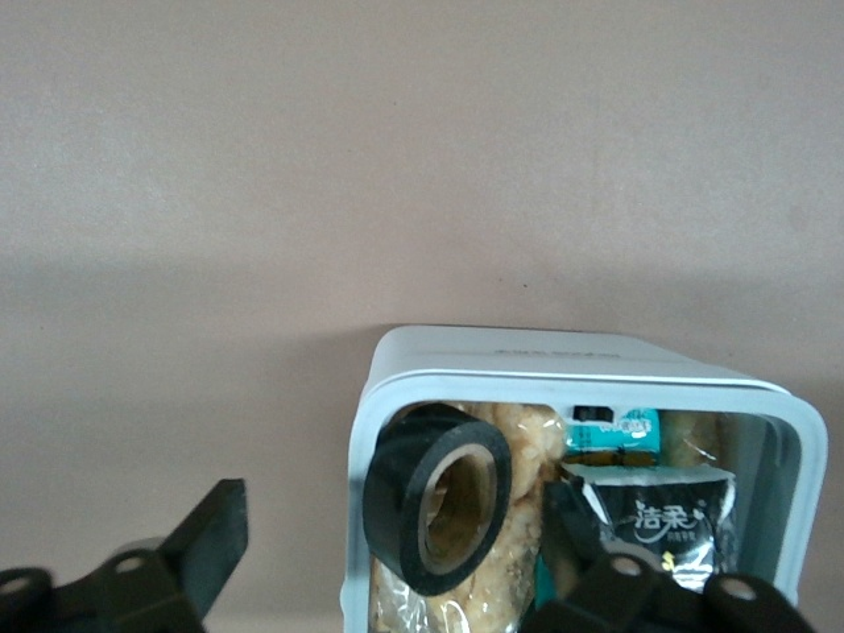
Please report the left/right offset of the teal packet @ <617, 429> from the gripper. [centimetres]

Right: 8.1 cm

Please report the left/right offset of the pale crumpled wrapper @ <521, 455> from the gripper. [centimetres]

Right: 4.3 cm

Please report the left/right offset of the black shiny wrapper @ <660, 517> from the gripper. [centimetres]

Right: 8.5 cm

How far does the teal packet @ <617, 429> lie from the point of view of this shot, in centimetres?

18.7 cm

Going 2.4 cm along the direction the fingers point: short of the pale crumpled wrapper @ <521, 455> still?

No

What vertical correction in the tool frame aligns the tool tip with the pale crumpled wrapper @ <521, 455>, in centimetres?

Up: 1.5 cm

